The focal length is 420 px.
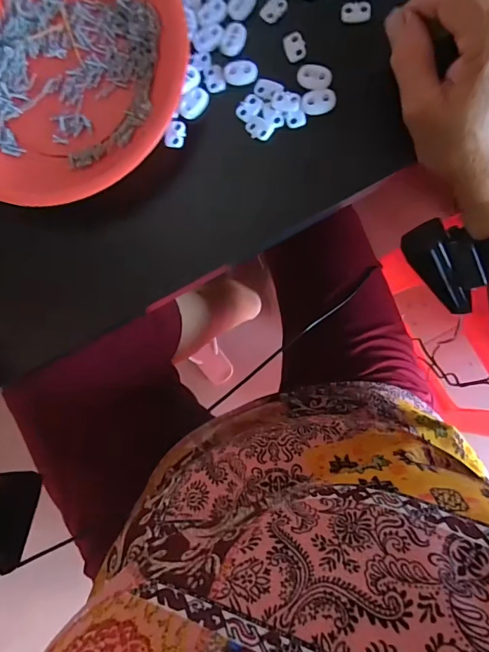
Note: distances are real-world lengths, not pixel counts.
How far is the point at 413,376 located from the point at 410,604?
324 mm

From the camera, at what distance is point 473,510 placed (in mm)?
191

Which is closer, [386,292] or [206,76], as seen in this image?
[206,76]

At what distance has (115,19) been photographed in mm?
309

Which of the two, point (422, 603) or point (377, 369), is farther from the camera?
point (377, 369)

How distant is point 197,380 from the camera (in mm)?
1043

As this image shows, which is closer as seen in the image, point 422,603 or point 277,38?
point 422,603

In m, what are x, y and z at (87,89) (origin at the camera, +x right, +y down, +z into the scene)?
(-0.115, -0.173, 0.311)

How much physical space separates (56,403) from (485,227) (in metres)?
0.39

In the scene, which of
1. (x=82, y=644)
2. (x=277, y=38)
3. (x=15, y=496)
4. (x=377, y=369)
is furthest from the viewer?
(x=377, y=369)

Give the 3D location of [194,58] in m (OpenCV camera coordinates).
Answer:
(-0.036, -0.189, 0.301)

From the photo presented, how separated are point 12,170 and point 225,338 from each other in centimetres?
74.3

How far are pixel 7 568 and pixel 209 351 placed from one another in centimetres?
73.1

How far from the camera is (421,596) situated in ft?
0.54

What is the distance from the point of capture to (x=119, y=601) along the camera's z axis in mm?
199

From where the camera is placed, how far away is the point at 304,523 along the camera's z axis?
20.2cm

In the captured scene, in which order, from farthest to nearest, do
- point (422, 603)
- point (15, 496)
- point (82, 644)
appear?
1. point (15, 496)
2. point (82, 644)
3. point (422, 603)

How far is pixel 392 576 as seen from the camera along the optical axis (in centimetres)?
17.3

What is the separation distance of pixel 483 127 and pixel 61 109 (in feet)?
0.93

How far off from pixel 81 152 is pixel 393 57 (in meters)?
0.22

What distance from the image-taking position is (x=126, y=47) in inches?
12.07

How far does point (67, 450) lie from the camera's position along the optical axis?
0.41 meters

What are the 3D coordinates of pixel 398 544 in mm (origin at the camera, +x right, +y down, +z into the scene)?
(66, 93, 181)
